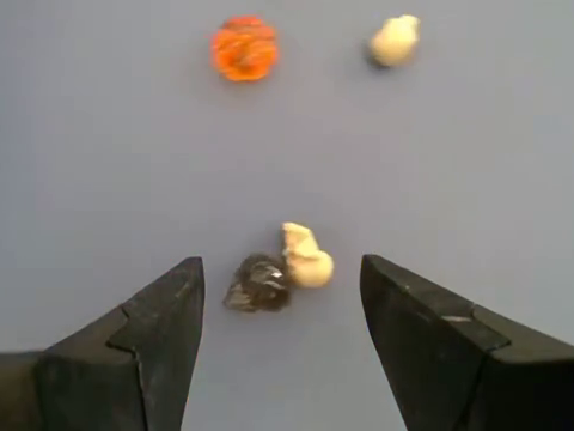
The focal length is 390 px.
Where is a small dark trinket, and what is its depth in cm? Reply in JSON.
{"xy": [261, 287], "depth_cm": 13.1}
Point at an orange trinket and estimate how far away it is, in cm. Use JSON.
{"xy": [244, 48], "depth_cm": 14.4}
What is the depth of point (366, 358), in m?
0.147
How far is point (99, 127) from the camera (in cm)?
14.1
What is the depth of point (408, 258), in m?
0.155
